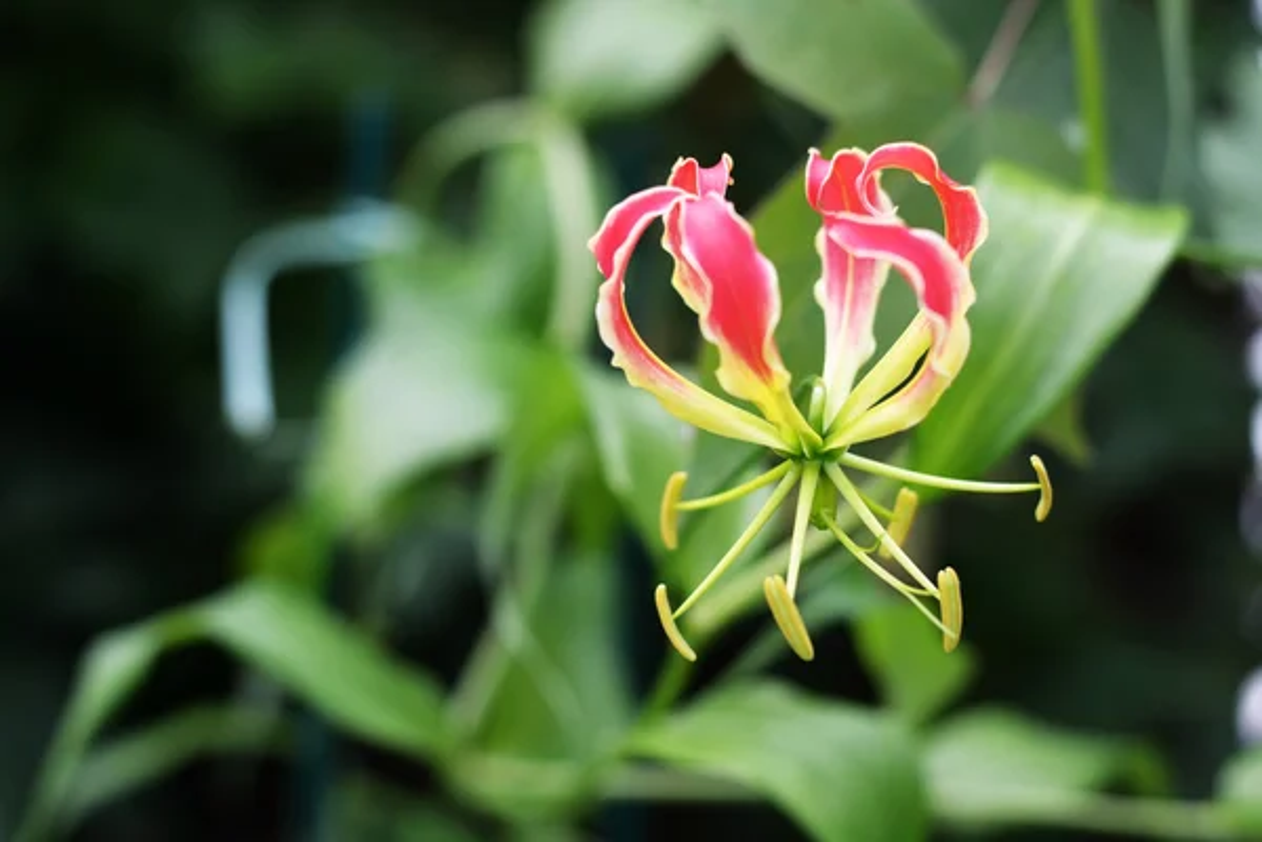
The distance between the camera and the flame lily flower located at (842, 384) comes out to 474 mm.
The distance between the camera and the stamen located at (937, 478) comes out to 474 mm.
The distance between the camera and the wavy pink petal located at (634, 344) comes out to 459 mm.
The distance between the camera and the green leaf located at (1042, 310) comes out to 542 mm.
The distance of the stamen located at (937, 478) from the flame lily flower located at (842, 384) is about 26 mm.
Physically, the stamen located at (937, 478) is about 41 mm in length.
